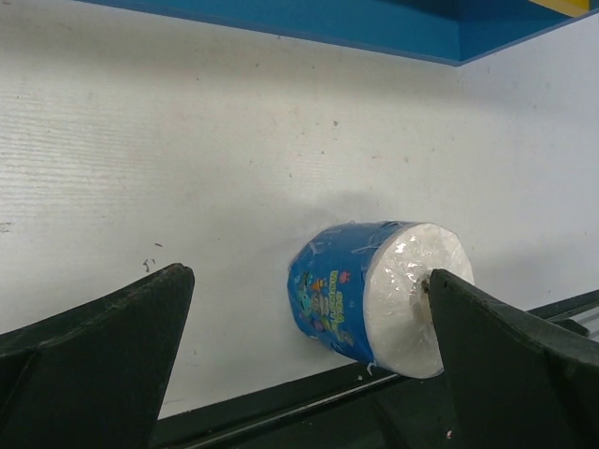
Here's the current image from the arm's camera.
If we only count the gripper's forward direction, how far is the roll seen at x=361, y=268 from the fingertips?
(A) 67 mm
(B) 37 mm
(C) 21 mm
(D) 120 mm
(A)

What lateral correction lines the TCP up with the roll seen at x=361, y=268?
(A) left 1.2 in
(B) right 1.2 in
(B)

